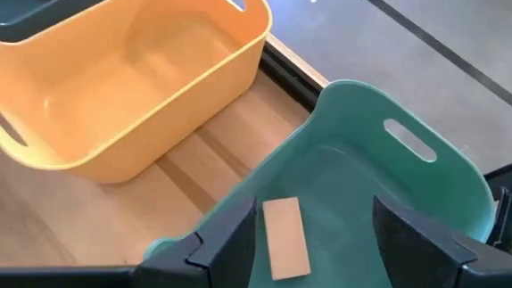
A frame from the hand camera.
* **longest side of the tan block located at (285, 237):** 6 cm
* **estimated depth of the teal bin located at (428, 201):** 24 cm
* **width across the tan block located at (285, 237):** 3 cm
* **further back: the orange bin located at (134, 77) or the tan block located at (285, 237):** the orange bin
